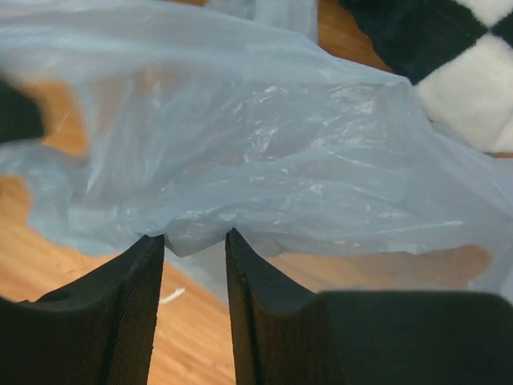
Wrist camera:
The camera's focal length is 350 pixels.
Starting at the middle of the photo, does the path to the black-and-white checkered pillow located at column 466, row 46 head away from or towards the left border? away from
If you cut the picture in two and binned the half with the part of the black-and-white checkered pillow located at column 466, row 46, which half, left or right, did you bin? right
